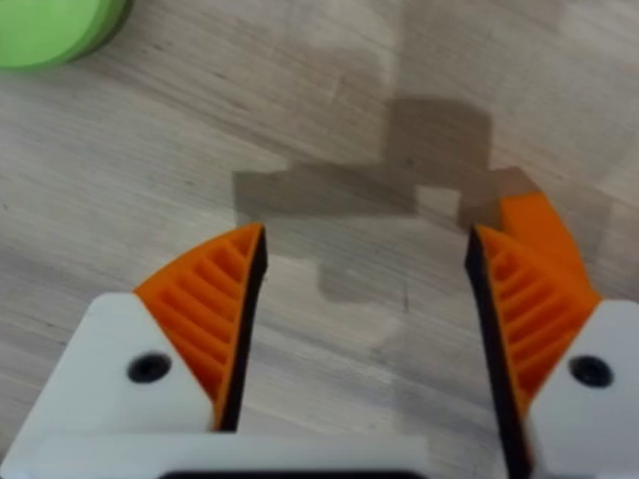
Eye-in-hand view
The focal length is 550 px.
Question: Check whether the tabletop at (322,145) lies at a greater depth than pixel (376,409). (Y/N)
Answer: N

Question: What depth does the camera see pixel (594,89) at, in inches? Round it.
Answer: 9 inches from the camera.

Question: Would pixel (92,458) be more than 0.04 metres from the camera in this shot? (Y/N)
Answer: Y

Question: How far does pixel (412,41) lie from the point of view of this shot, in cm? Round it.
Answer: About 22 centimetres.

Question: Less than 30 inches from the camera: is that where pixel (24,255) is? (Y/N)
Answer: Y

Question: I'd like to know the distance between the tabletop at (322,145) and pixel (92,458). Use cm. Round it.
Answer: That's roughly 17 centimetres.

